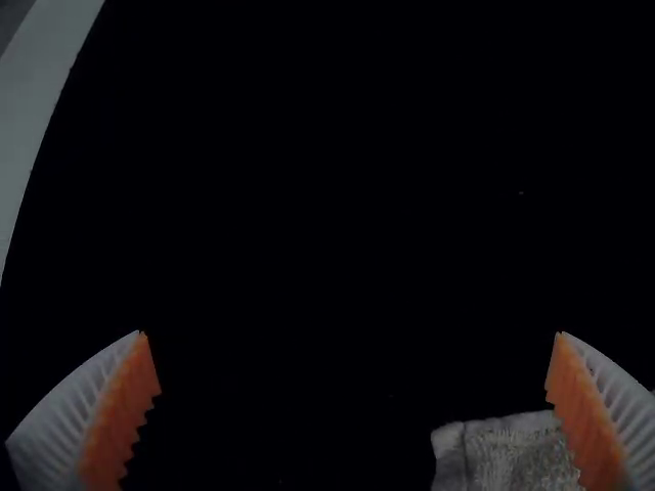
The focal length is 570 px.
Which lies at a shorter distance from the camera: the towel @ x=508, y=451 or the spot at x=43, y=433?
spot at x=43, y=433
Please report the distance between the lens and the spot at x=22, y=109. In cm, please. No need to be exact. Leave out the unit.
44
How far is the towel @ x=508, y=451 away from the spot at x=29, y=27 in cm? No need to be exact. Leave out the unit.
73
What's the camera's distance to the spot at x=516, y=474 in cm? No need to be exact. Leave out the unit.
19
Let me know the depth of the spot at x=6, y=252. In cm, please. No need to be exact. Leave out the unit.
33
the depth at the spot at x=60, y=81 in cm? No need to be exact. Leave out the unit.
44
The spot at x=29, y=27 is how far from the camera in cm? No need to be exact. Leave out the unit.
57
